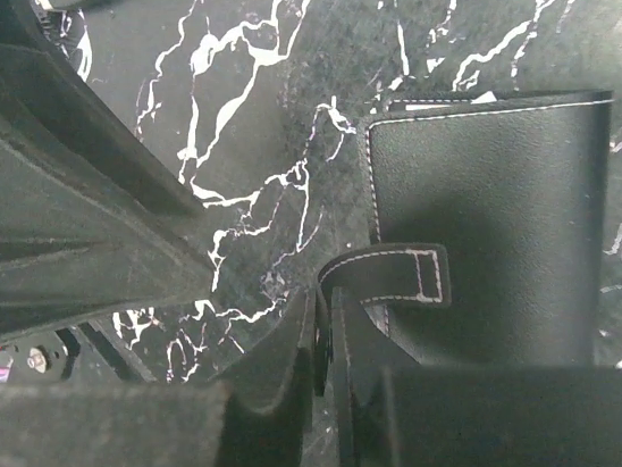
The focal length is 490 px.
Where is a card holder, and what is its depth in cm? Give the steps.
Location: (486, 166)
Edge pixels: (371, 233), (602, 227)
Apparent size = √((602 - 371)² + (233 - 227)²) = 231 px
Real size ≈ 7.1 cm
Distance = focal length × real size / apparent size = 490 × 7.1 / 231 = 15.1 cm
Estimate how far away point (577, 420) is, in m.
0.03
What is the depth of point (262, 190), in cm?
22.4
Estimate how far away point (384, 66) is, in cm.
18.2
